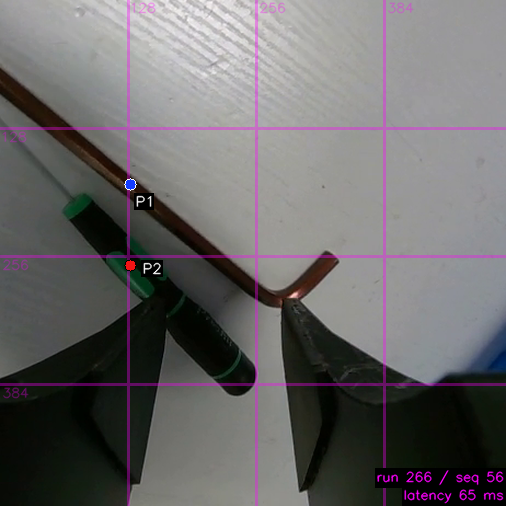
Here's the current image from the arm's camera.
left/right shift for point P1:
0.030 meters left.
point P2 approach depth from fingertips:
0.005 meters.
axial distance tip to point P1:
0.026 meters.
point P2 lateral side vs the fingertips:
Left.
